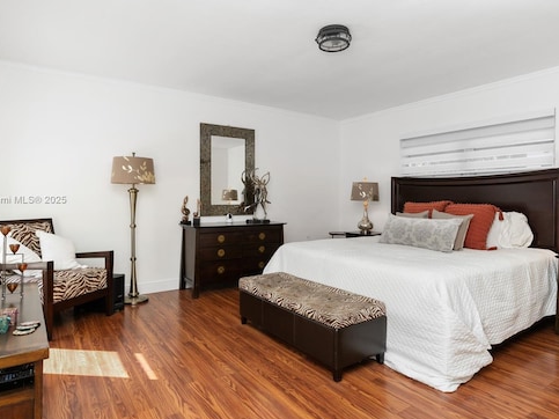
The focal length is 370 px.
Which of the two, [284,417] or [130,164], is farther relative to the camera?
[130,164]

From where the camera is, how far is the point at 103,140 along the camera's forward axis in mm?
4077

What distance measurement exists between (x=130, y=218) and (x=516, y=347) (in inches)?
154

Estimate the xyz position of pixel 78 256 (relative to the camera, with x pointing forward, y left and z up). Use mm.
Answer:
(3483, 1867, -433)

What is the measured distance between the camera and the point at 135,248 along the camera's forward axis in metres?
4.28

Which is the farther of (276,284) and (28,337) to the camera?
(276,284)

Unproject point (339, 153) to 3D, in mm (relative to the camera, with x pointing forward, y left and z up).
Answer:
(6100, -1009, 938)

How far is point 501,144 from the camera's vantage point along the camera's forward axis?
396 centimetres

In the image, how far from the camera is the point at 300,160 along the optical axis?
5.63 meters

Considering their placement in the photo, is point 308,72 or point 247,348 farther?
point 308,72

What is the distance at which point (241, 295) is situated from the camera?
3.32 metres

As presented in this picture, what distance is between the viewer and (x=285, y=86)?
422cm

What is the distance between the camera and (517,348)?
2.81 meters

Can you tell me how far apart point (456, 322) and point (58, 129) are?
403 cm

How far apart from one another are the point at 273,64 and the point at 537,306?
3146 mm

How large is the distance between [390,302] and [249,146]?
10.4 ft

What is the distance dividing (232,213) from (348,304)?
2807mm

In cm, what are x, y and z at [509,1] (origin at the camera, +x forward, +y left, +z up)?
(233, -150, 135)

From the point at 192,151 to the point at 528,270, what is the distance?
375 cm

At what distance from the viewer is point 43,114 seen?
3.77 meters

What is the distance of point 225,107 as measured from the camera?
16.0 ft

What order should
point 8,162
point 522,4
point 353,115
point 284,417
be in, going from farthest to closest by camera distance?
point 353,115, point 8,162, point 522,4, point 284,417

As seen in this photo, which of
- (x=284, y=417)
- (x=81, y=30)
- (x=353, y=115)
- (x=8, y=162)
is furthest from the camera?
(x=353, y=115)
